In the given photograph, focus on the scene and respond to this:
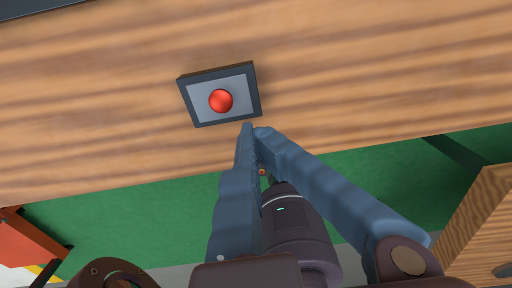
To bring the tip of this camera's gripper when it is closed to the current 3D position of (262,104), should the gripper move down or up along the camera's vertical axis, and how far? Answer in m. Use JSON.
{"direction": "up", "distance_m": 0.074}

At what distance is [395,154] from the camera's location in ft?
5.356

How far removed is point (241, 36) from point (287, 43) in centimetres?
8.2

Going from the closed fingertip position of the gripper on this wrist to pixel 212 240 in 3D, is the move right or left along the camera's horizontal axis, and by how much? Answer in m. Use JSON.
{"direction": "left", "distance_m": 0.020}

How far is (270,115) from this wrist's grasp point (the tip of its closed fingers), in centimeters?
22.0

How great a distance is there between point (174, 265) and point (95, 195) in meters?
1.444

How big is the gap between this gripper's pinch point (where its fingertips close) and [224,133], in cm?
24.3

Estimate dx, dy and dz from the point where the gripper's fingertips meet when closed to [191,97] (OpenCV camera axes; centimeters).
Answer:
(-11.6, -7.5, 14.0)

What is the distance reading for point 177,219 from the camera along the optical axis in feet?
6.595

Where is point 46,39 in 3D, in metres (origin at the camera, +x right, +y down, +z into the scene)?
(-0.357, -0.178, 0.322)

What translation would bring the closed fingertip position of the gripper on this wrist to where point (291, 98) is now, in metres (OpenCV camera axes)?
(0.075, -0.086, 0.192)

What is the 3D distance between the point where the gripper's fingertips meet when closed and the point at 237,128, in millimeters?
231

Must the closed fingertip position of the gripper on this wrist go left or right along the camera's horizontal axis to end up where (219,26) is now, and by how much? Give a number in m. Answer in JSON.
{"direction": "left", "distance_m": 0.061}

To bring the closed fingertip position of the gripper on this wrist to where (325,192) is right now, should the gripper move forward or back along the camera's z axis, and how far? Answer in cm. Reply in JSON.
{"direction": "back", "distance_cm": 9.3}

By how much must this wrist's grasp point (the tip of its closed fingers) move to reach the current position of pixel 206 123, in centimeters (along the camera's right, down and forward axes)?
(-9.9, -3.2, 17.7)

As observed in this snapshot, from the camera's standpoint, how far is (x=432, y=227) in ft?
7.445

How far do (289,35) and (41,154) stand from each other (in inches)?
24.32

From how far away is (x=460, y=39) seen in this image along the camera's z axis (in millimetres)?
346

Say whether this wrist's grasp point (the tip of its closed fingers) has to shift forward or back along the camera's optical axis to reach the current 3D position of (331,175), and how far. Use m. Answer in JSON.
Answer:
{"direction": "back", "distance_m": 0.089}

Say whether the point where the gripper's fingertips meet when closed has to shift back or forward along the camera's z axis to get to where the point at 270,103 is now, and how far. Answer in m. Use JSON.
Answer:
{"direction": "forward", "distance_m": 0.196}
